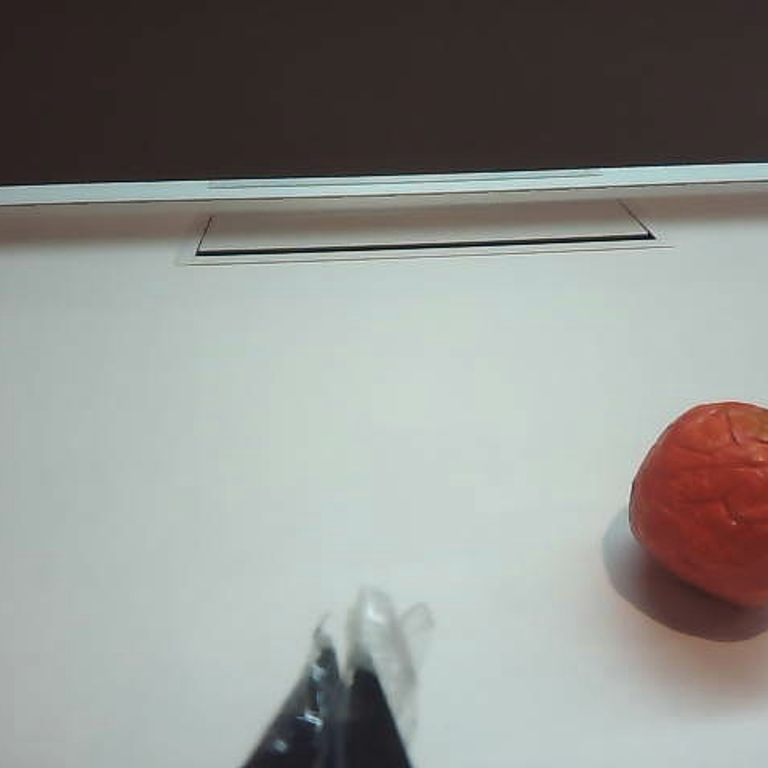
* **fingertips to the orange along approach axis:** 0.13 m
* **the orange lateral side:** right
